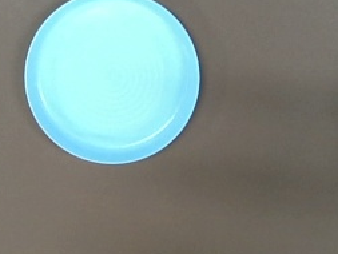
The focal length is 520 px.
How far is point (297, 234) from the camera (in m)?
0.61
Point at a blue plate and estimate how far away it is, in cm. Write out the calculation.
Pixel: (113, 76)
Edge pixels: (24, 77), (201, 77)
Size in the image = 201 - 24 = 177 px
True size ≈ 18.8 cm
Distance from the camera = focal length · true size / size in the image = 520 · 18.8 / 177 = 55.2 cm
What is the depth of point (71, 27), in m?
0.55
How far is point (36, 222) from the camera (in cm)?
60.6
